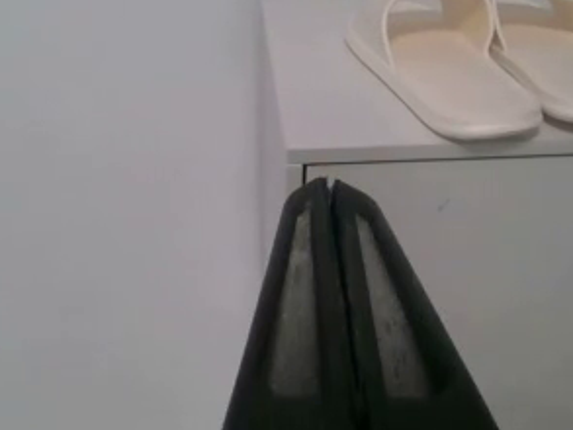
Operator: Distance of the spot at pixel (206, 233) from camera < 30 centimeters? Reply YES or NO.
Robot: NO
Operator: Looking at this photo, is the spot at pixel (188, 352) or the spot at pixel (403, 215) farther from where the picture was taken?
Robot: spot at pixel (188, 352)
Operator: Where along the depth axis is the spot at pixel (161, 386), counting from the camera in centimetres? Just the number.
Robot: 78.0
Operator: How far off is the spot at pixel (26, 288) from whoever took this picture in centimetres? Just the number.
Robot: 67.0
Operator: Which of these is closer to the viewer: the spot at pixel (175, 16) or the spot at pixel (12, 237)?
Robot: spot at pixel (175, 16)
